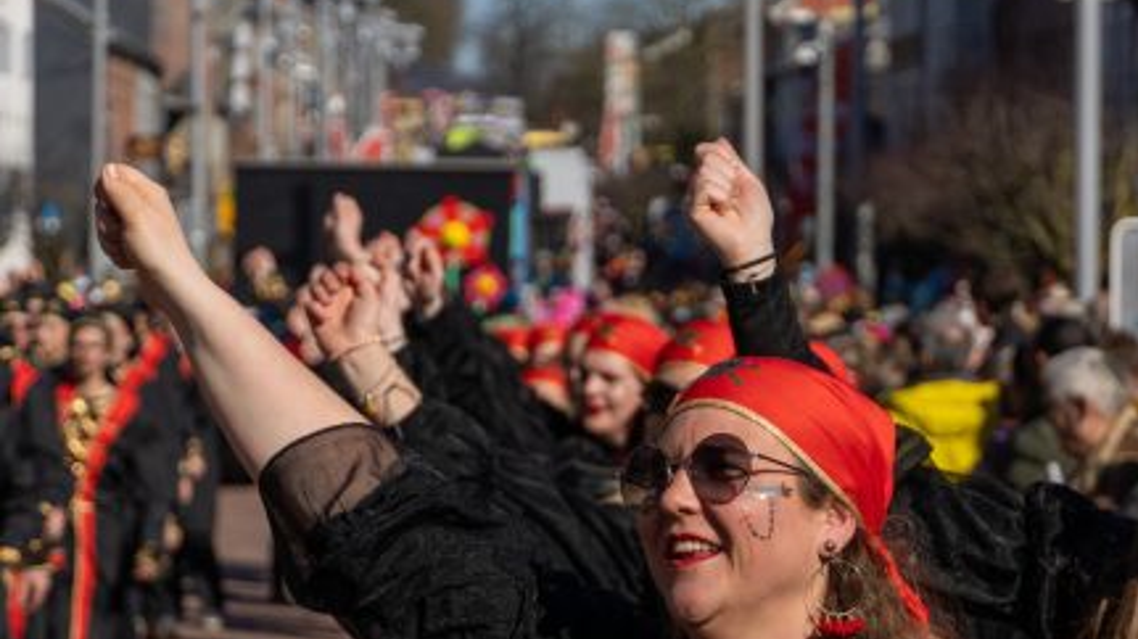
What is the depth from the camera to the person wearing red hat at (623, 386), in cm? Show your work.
Edge pixels: (639, 313), (591, 436)
Real span across the view ≈ 30.6 cm
Span in the image = √((639 - 591)² + (436 - 313)²) = 132 px
Focal length ≈ 3480 px
Depth = focal length × real span / span in the image = 3480 × 30.6 / 132 = 806.7 cm
